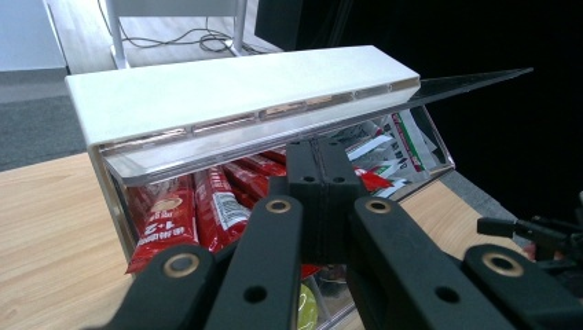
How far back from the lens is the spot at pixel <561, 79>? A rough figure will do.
~93 cm
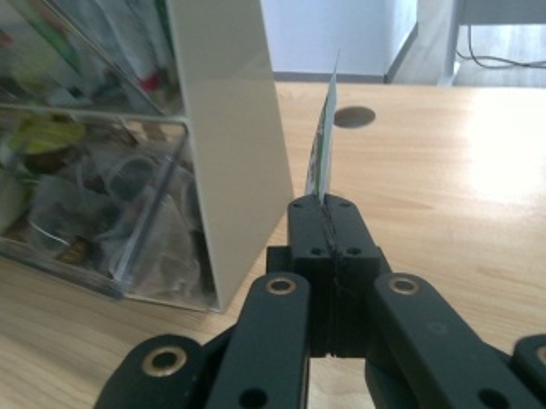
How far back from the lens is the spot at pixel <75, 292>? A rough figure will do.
~29 cm
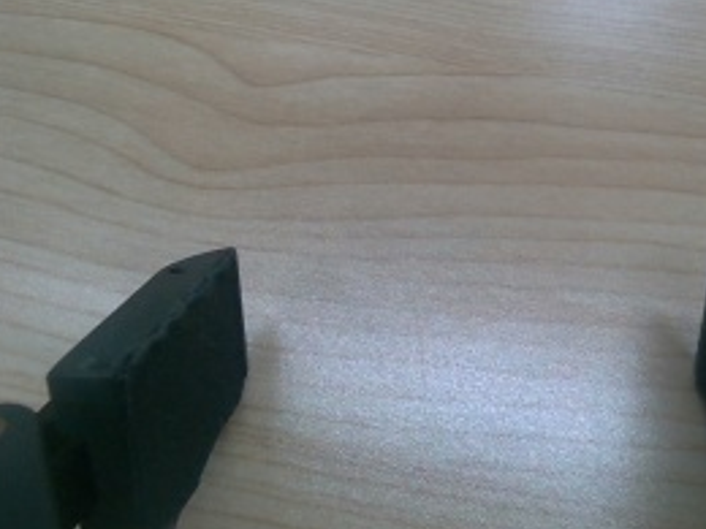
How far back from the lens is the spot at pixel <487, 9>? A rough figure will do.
~15 cm
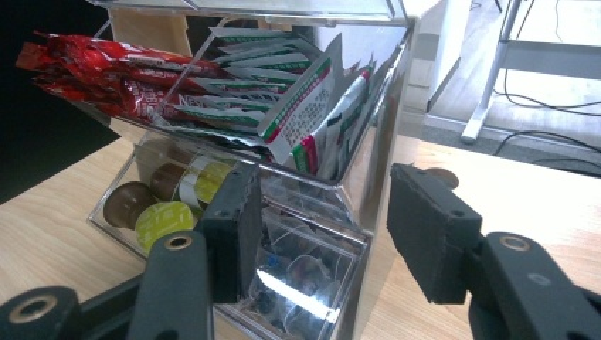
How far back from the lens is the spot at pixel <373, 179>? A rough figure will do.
~18 cm
